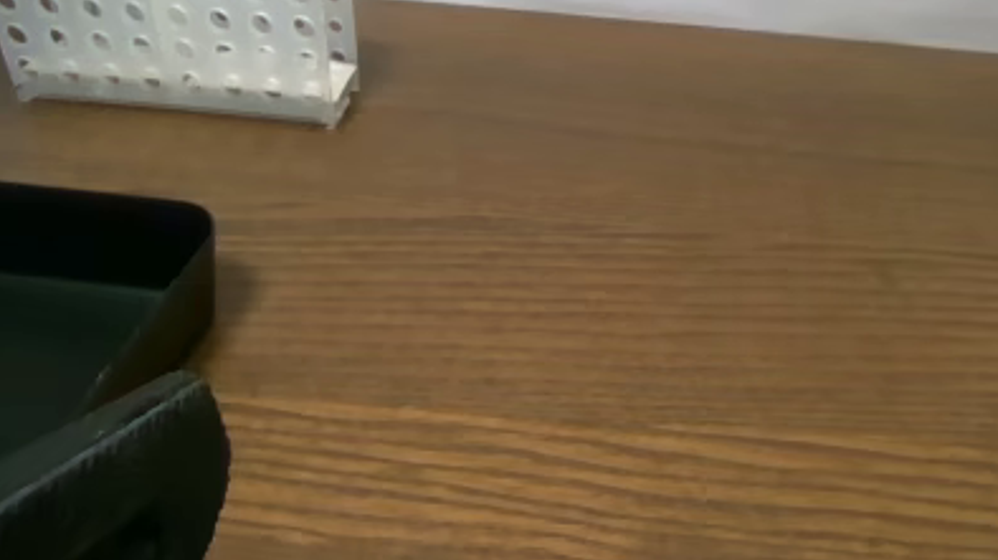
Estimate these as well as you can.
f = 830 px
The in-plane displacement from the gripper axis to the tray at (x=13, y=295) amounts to 250 mm left and 128 mm down.
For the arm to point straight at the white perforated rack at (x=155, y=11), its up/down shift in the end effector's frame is 57 mm down.
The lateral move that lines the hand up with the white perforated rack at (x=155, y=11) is 250 mm left.
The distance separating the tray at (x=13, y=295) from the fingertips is 341 mm.
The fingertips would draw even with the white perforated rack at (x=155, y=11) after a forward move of 342 mm.
